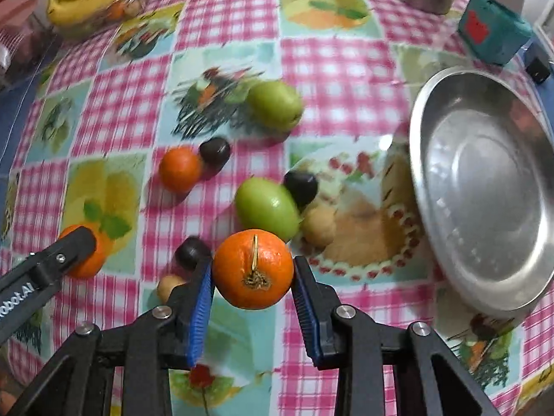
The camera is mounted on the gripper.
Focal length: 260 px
The tangerine seen at x=252, y=268 measures 3.5 cm across.
By my estimate, the tangerine seen at x=252, y=268 is 9.8 cm from the camera.
